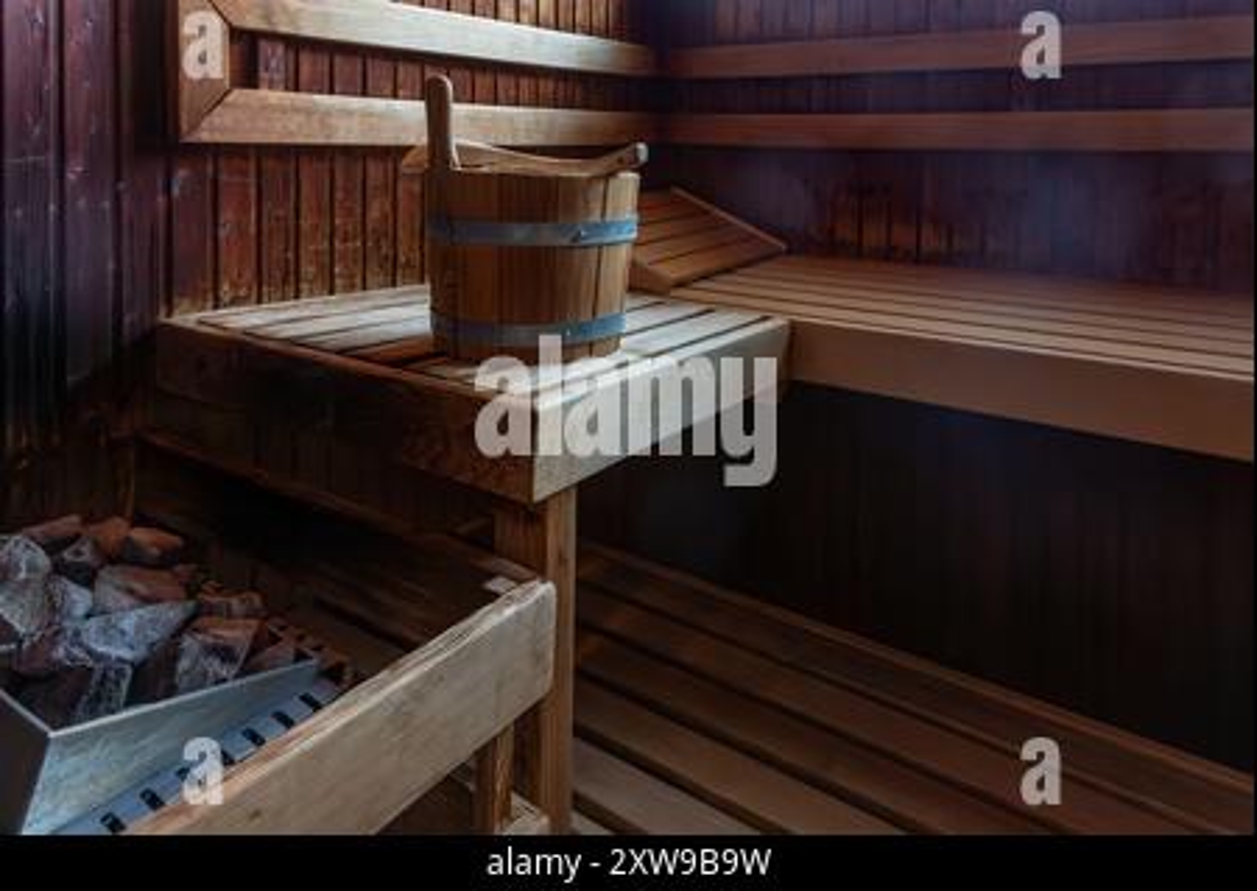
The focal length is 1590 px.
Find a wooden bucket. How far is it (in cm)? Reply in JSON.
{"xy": [526, 247], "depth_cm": 189.7}
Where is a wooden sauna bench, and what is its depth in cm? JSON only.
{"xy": [423, 445], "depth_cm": 191.4}
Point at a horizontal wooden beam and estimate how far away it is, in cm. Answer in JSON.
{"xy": [973, 51], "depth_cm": 253.6}
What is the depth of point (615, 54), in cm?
282.9
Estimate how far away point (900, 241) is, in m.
2.712
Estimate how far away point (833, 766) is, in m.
2.168
